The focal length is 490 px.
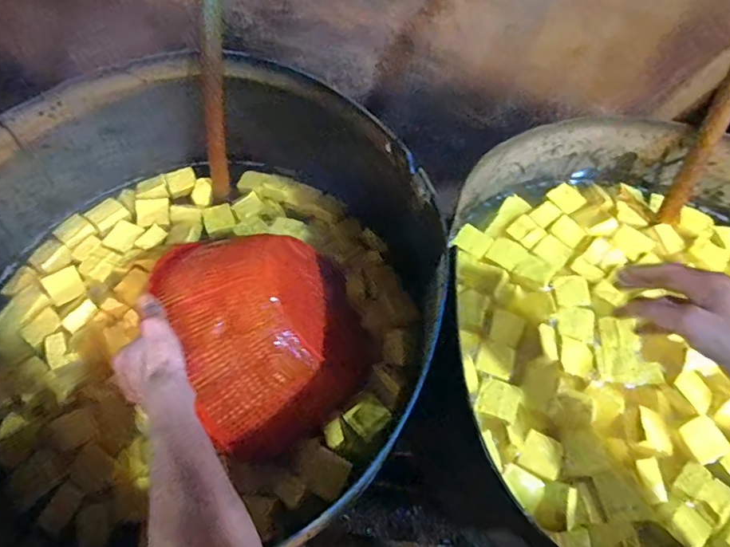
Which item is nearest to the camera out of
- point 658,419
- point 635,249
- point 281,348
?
point 281,348

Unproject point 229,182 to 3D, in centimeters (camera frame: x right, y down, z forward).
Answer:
(-21.0, -14.1, 75.3)

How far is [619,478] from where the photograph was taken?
549mm

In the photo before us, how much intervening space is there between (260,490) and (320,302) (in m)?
0.225

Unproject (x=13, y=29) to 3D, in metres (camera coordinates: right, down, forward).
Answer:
(-0.801, -0.556, 1.092)

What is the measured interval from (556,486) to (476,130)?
3.021ft

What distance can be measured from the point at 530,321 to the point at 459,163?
29.11 inches

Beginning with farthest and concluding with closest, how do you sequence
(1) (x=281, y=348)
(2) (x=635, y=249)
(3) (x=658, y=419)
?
1. (2) (x=635, y=249)
2. (3) (x=658, y=419)
3. (1) (x=281, y=348)

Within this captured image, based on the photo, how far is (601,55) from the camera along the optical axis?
109.8cm

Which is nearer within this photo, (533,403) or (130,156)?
(533,403)

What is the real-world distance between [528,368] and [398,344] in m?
0.158

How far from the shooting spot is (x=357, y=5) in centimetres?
101.2

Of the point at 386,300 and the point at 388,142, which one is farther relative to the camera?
the point at 386,300

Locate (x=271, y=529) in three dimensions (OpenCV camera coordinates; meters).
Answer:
(-0.102, 0.279, 0.533)

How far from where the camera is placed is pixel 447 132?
123.3 centimetres

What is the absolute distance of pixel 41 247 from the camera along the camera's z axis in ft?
2.259

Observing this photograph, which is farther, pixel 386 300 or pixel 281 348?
pixel 386 300

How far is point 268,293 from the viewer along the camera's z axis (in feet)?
1.768

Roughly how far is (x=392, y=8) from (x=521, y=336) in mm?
747

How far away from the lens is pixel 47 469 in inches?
20.85

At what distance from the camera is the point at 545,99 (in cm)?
118.6

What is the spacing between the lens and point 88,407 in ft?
1.882

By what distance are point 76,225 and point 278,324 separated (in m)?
0.393
